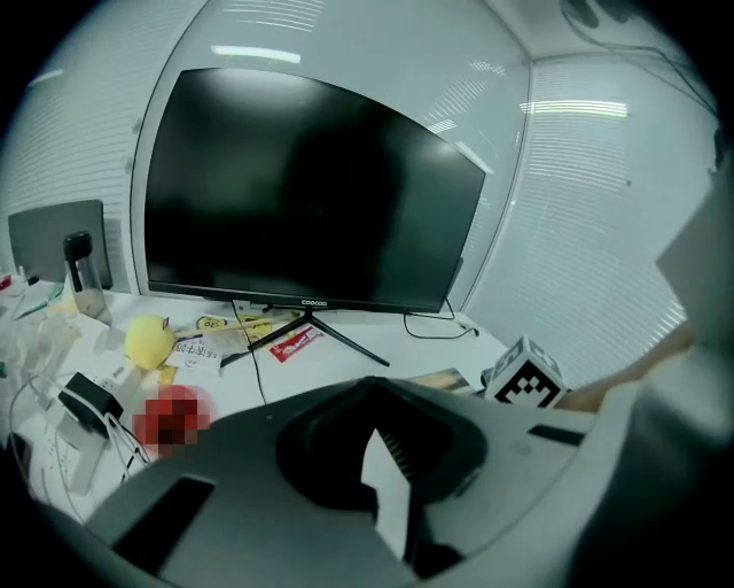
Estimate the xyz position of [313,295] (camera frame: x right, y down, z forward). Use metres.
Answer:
(-0.098, 0.004, 0.294)

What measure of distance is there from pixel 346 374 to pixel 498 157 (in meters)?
0.940

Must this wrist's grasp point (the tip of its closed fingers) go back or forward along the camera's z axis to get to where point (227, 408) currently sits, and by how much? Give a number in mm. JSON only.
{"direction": "forward", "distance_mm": 68}

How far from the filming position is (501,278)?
0.685 meters

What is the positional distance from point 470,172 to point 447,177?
73mm

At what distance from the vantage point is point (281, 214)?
22.4 centimetres

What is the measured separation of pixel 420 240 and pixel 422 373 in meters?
0.290

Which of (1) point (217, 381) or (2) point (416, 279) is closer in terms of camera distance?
(1) point (217, 381)

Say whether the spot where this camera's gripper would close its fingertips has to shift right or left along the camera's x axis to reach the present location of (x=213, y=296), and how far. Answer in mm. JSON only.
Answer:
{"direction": "left", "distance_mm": 265}

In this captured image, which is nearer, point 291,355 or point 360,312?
point 291,355

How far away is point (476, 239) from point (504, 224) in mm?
190

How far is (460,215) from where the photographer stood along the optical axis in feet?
1.091

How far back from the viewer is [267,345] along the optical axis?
12.16 inches

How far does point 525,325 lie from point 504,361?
0.625m

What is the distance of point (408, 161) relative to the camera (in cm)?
25.0

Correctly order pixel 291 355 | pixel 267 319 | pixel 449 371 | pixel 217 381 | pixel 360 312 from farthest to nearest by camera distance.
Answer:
pixel 360 312 > pixel 449 371 > pixel 267 319 > pixel 291 355 > pixel 217 381

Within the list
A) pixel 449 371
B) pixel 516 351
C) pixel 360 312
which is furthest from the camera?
pixel 360 312

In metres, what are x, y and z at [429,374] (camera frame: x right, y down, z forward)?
(0.137, 0.187, 0.365)

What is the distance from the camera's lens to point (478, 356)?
19.00 inches

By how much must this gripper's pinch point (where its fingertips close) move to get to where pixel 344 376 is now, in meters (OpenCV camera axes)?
(-0.055, 0.103, 0.198)

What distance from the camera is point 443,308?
2.458 ft

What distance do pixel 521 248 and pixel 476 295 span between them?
309 millimetres

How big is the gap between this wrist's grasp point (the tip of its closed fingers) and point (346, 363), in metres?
0.252

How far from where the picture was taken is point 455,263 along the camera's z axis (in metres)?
0.385

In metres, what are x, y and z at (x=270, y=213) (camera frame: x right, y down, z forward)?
(-0.144, -0.116, 0.217)

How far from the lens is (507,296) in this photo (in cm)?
65.6

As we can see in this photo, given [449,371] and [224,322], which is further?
[449,371]
